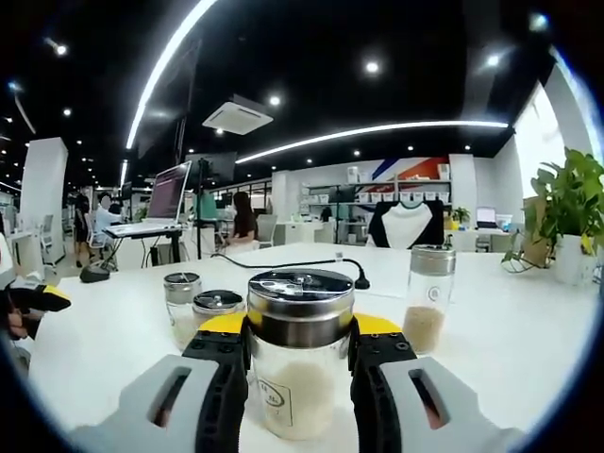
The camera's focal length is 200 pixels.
Quick one: the spot at <235, 120> or the taller shaker at <181, 304>, which is farther out from the camera?
The spot at <235, 120>.
How far is the seasoning bottle at <298, 354> from where the picture was taken? Use metres.
0.08 m.
Tell me how far it is between the short jar at <216, 308> and the taller shaker at <181, 304>. Use metres.
0.07 m.
